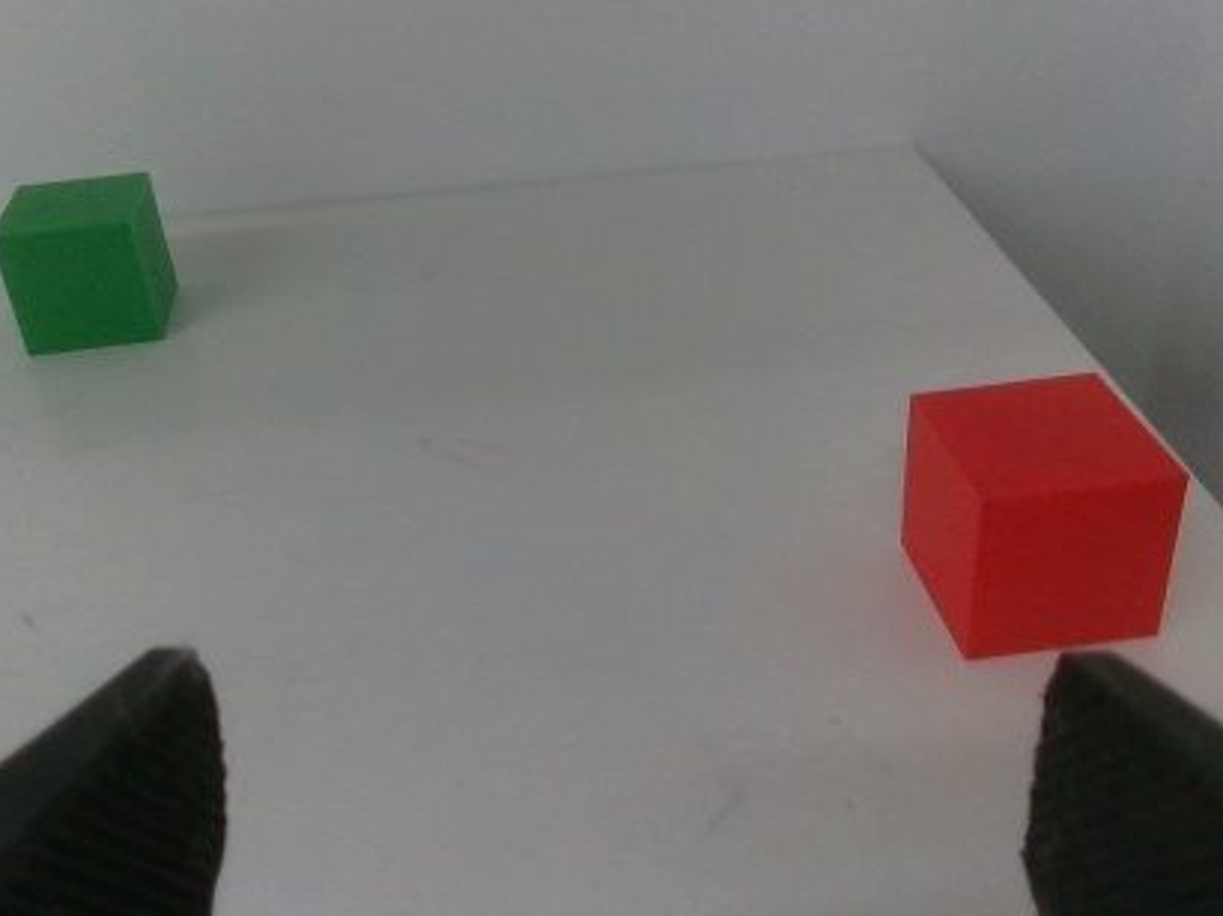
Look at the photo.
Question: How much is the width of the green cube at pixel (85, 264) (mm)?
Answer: 61mm.

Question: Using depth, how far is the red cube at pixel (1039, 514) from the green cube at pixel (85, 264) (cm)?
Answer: 35.4cm.

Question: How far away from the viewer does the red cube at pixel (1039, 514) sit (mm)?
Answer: 315mm.

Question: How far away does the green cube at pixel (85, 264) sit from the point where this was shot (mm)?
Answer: 508mm.

